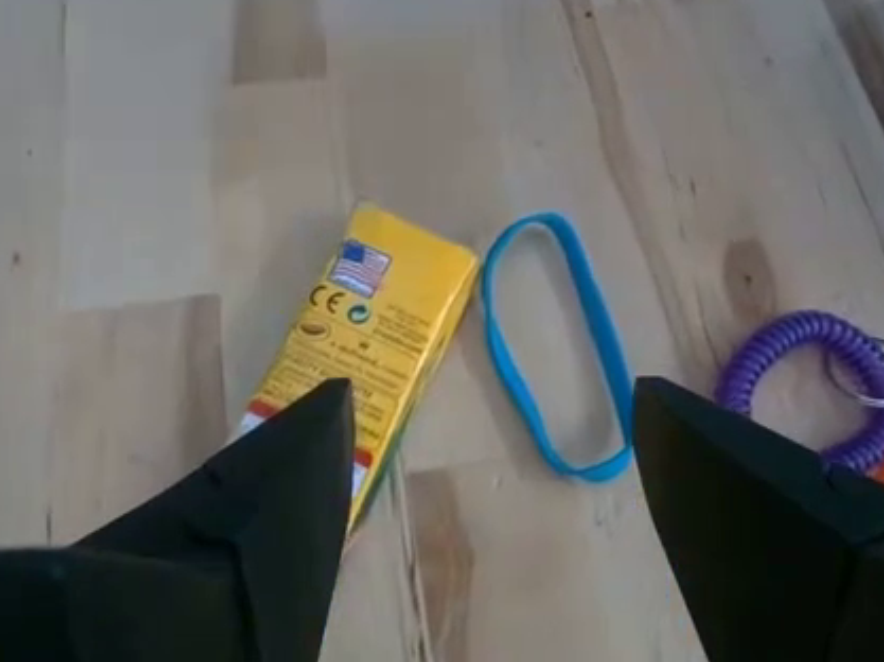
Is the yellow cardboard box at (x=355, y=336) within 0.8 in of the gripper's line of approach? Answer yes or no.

no

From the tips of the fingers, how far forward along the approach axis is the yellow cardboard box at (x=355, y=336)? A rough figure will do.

about 0.06 m

